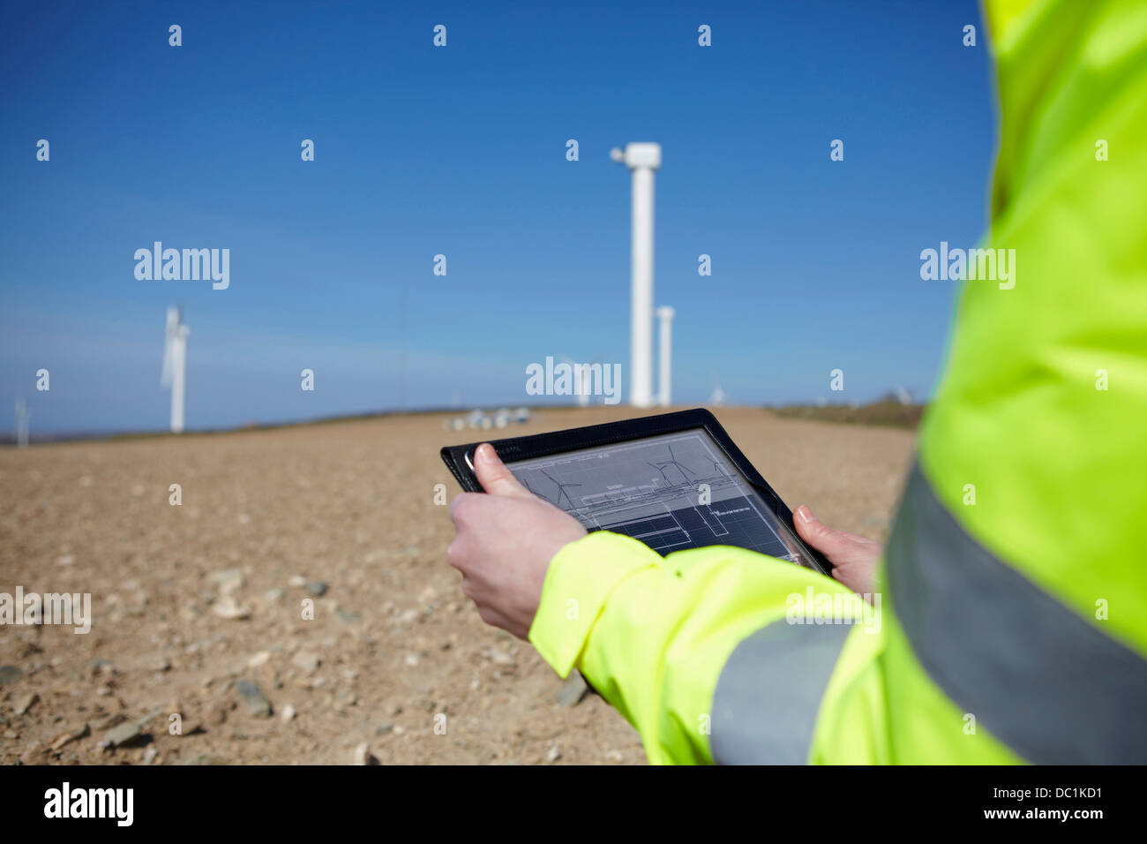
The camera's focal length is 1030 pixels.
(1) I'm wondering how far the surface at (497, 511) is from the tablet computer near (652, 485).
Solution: 16.1 cm
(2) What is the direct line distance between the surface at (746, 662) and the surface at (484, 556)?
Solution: 15.4 cm
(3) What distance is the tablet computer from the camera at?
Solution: 59.5 cm
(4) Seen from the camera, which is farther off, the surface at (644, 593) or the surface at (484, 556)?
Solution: the surface at (484, 556)
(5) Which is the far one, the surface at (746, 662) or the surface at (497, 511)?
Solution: the surface at (497, 511)
